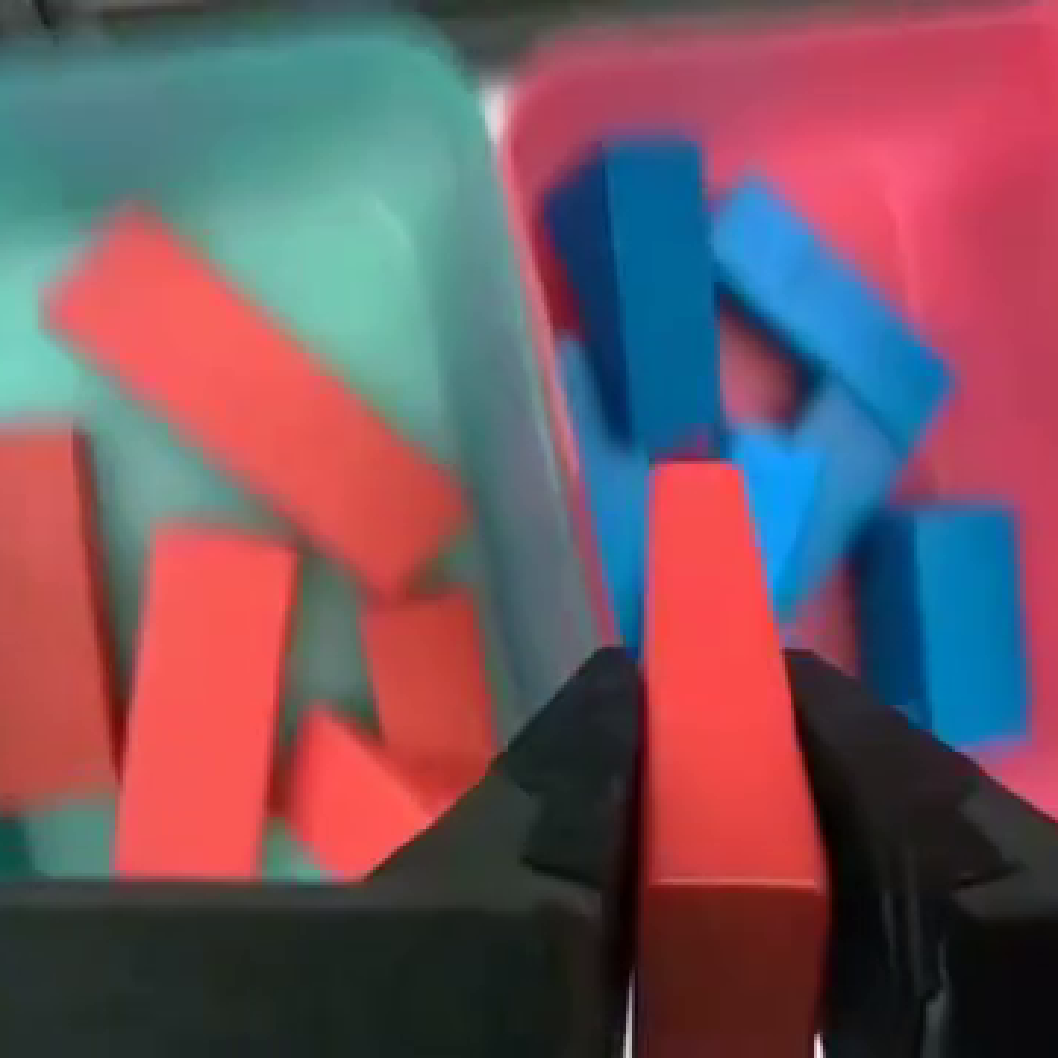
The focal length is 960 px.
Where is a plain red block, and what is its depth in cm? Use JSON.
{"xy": [733, 886], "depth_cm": 7.1}
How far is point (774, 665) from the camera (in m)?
0.10
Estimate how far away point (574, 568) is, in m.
0.17
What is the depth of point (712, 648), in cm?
10.1
